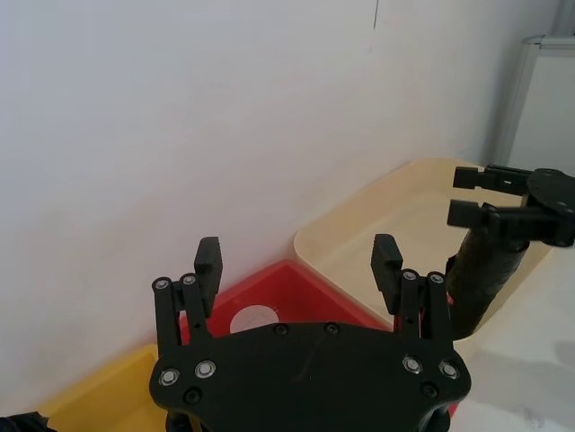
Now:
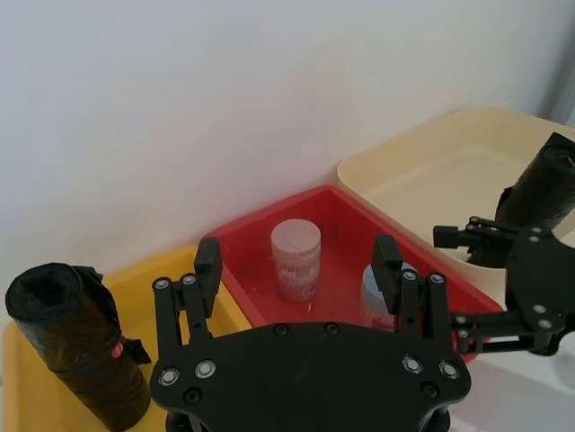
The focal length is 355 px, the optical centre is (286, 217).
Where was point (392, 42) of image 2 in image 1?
[331, 120]
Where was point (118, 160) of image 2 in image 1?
[63, 278]
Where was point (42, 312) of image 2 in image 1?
out of view
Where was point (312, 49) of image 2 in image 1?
[253, 140]
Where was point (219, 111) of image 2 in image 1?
[166, 212]
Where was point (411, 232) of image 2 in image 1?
[366, 308]
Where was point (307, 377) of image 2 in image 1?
on the gripper
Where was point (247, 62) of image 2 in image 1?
[190, 164]
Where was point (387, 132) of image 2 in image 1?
[339, 198]
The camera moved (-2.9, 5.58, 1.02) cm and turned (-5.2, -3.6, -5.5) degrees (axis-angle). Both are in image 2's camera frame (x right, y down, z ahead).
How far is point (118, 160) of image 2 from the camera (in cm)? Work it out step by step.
Same point in image 1: (63, 278)
Lens distortion: small
Without the rotation = (63, 278) rotated by (5.2, 3.6, 5.5) degrees = (92, 224)
Parallax in y = 224 - 160 = 64 px
Pixels from centre = 224 - 217 = 7 px
Depth = (focal length · move down - pixels from centre · move ahead) / parallax = (355 · 5.58 - 7 · 1.02) / 64 = (1980.9 - 7.14) / 64 = 1973.76 / 64 = 30.8 cm
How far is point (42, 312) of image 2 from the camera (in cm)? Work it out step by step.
Same point in image 1: out of view, so can't triangulate
Estimated depth ≈ 19.9 cm
